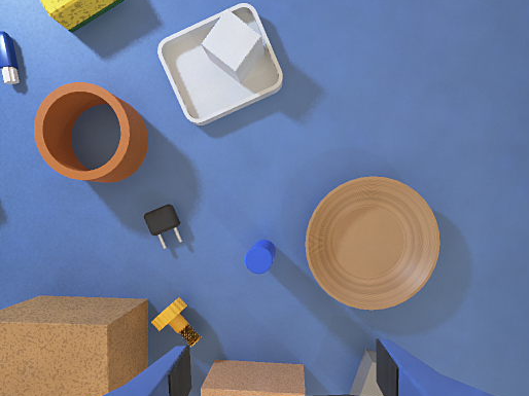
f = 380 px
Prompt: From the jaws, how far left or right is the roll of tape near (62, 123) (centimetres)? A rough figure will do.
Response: 23 centimetres left

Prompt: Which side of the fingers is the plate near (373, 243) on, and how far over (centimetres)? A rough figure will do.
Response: 10 centimetres right

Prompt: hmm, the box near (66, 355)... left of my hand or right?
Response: left

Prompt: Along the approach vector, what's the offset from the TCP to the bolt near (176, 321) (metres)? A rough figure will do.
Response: 0.27 metres

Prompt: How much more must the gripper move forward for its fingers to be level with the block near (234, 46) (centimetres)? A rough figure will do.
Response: 26 centimetres

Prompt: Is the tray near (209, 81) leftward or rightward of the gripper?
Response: left

